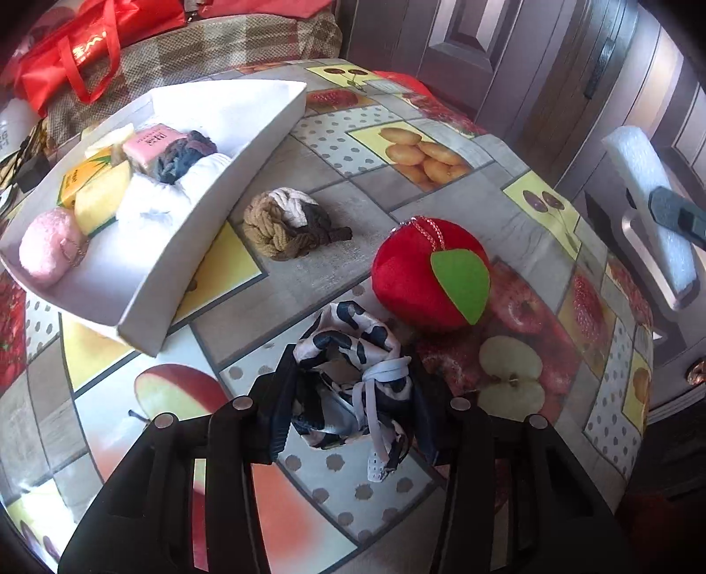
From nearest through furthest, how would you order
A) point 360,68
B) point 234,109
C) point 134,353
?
point 134,353 < point 234,109 < point 360,68

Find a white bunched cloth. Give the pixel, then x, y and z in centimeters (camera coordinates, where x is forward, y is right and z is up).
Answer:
(163,194), at (12.8, -11.1, 5.6)

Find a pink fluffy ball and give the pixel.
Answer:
(48, 247)

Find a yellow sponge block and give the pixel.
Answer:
[103,199]

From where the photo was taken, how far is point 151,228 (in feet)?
0.428

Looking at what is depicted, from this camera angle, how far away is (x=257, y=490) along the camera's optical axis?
97 mm

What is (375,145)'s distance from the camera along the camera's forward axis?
257mm

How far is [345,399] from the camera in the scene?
9.4cm

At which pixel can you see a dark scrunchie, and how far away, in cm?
(183, 157), 15.2 cm

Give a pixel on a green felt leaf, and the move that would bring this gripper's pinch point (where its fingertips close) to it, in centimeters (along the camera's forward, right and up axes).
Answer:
(465, 282), offset (-2.2, 5.0, 3.8)

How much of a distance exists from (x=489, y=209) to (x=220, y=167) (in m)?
0.235

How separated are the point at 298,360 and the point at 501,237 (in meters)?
0.208

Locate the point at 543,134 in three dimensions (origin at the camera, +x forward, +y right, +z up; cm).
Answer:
(33.9, 35.4, 28.1)

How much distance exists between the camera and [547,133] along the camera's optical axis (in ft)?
1.091

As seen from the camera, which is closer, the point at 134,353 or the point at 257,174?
the point at 134,353

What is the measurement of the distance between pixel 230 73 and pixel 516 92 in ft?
1.955

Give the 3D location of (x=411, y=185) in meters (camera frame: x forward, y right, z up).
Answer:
(0.230, 0.057, 0.094)

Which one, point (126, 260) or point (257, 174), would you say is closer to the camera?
point (126, 260)

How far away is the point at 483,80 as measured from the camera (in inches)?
17.90

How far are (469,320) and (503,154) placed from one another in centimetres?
33.1

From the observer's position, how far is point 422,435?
0.074 meters

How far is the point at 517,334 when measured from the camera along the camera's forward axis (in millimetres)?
164

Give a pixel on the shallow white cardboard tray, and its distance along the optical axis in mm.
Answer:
(212, 230), 152 mm
